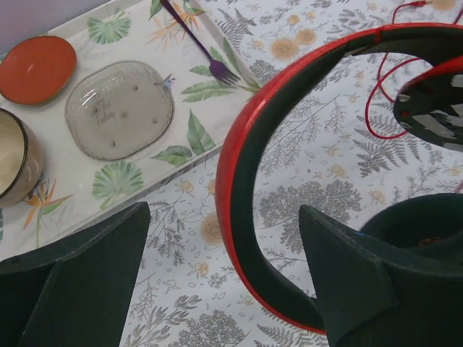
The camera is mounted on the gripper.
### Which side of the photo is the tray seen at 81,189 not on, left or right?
right

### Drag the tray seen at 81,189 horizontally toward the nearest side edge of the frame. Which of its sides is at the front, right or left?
left

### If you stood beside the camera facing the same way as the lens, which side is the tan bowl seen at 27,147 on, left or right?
left

